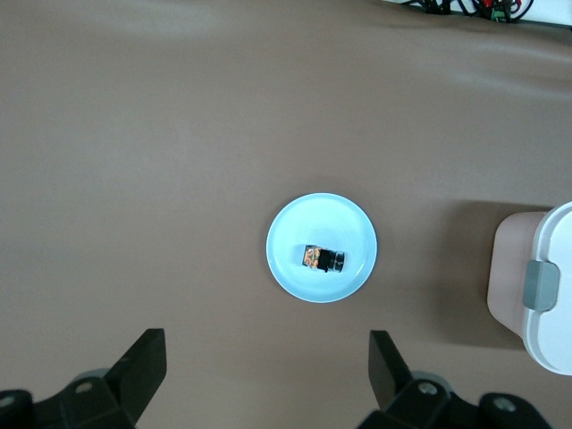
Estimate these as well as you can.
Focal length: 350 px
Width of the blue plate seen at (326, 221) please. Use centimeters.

approx. 18.6 cm

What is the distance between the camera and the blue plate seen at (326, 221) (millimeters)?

approx. 596 mm

